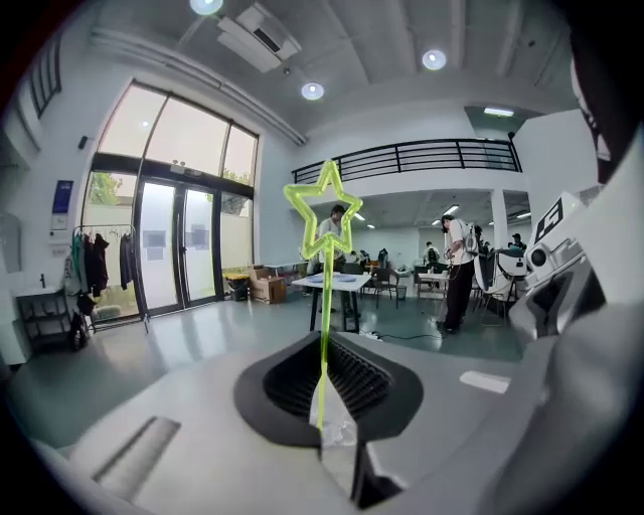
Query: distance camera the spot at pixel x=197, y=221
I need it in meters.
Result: ~2.428m
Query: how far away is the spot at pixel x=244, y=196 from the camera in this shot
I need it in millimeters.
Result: ~3272mm
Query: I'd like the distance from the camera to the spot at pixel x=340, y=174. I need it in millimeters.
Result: ~3662mm
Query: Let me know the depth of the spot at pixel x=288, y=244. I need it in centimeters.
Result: ~429.0cm
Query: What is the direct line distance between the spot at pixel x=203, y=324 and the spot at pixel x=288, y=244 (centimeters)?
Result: ~293.1cm
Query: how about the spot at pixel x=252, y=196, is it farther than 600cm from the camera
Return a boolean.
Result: false
